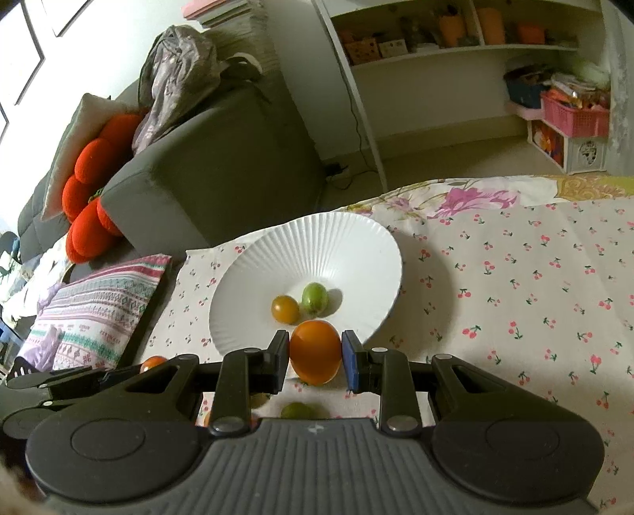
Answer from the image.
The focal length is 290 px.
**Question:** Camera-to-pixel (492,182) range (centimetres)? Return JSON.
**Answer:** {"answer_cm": 35.0}

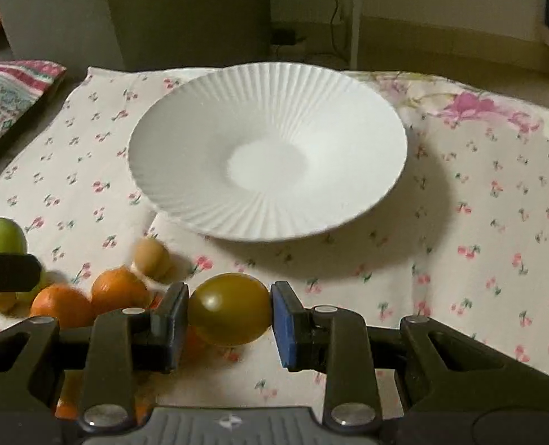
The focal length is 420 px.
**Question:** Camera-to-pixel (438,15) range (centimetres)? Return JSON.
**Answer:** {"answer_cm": 112.2}

